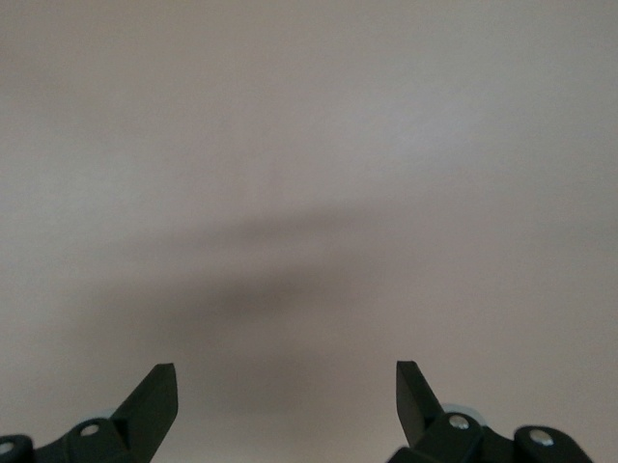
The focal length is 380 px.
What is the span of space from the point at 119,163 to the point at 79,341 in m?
0.28

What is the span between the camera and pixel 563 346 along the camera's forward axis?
0.47 meters

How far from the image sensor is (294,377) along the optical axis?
1.727 ft

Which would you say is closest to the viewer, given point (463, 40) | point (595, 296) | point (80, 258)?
point (463, 40)

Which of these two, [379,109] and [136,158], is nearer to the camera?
[379,109]

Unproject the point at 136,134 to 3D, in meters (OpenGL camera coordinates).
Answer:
(-0.231, 0.131, -0.492)

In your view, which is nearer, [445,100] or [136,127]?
[445,100]

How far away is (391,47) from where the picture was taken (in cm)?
43.5

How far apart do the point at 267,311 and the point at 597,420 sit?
45.3 centimetres

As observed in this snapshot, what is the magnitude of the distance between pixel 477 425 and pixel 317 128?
0.41m

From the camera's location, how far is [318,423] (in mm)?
534

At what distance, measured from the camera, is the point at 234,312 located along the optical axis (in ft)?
1.71

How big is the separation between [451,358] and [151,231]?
1.446 feet

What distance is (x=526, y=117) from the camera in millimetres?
430

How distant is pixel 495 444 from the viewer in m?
0.10

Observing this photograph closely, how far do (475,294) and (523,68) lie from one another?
10.79 inches

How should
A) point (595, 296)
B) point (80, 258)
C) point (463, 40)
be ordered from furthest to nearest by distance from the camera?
point (80, 258) > point (595, 296) > point (463, 40)

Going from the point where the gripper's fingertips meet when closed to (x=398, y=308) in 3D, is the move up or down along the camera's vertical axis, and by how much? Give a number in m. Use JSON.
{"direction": "down", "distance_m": 0.039}

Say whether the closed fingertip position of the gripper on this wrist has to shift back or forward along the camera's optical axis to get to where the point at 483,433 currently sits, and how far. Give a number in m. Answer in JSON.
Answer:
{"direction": "back", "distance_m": 0.064}

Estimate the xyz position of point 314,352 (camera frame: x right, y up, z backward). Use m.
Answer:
(0.004, -0.165, -0.516)

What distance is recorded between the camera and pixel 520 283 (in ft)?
1.52

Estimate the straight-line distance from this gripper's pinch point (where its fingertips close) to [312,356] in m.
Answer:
0.37

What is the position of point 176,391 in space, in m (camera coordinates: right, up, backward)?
(-0.056, -0.065, -0.153)

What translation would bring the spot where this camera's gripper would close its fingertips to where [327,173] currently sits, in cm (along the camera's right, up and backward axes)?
(3.1, 13.5, -30.7)

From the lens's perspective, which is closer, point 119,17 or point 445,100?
point 445,100

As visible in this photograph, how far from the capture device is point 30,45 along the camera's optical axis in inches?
19.26

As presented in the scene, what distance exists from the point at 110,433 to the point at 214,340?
0.45 metres
